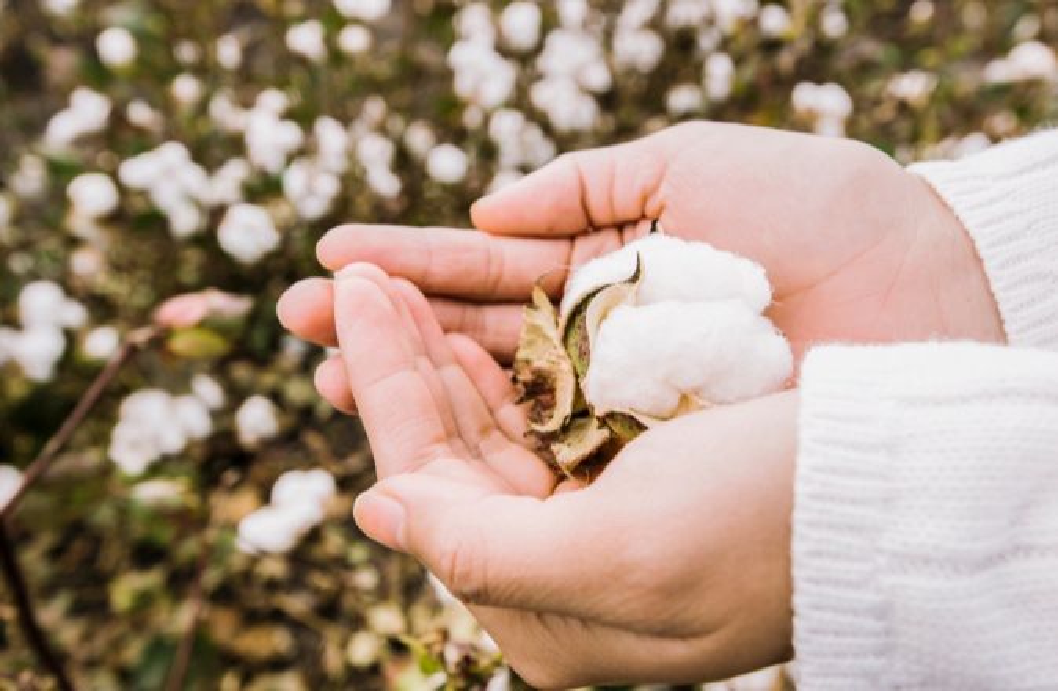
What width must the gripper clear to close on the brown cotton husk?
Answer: Around 0.041 meters, I'd say.
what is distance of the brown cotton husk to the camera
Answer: Around 0.327 meters.
